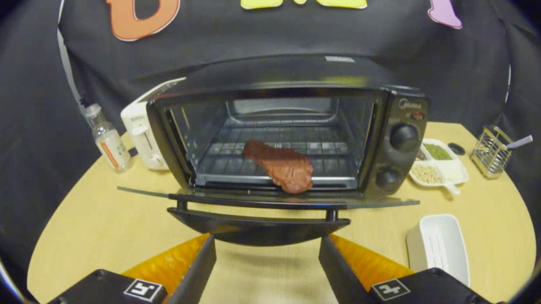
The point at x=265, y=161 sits 29.6 centimetres from the camera.
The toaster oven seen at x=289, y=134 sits 40.3 centimetres from the camera.
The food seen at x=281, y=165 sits 28.5 centimetres from the camera.
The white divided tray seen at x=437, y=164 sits 32.0 centimetres from the camera.
